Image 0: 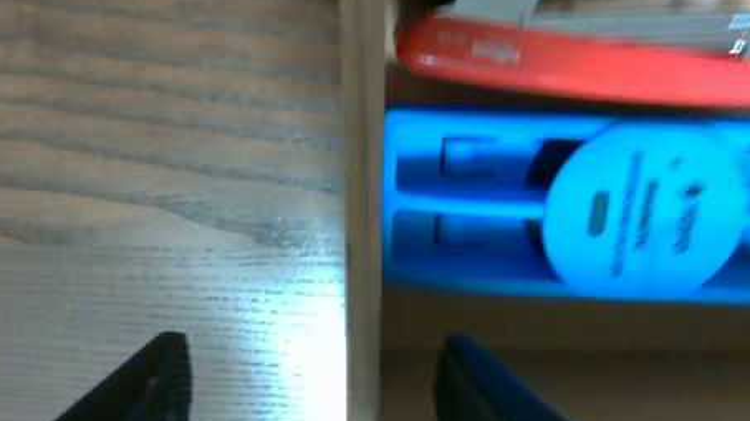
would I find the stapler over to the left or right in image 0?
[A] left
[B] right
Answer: [B] right
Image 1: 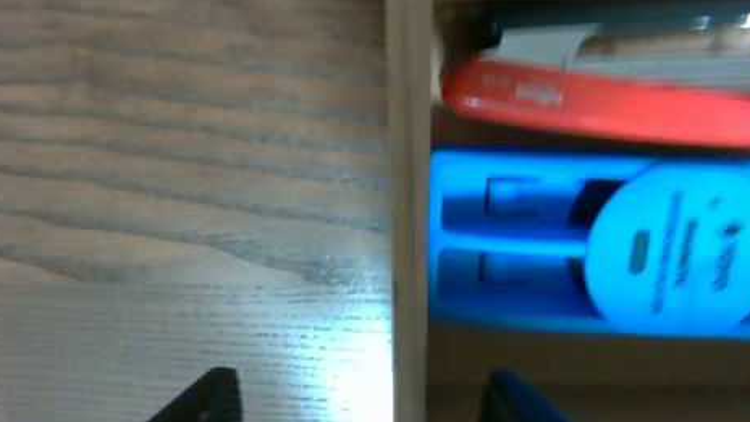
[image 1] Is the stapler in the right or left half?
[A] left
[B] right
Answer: [B] right
